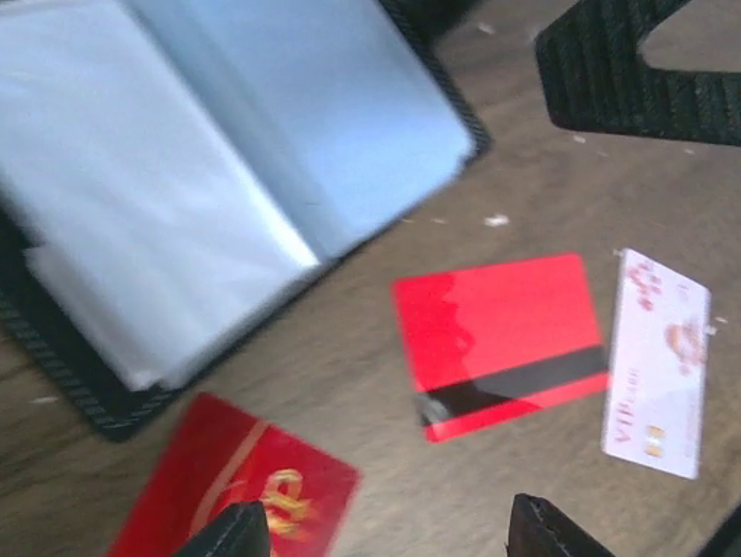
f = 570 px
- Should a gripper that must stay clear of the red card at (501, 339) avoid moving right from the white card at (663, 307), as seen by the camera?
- no
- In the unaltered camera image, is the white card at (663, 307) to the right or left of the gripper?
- right
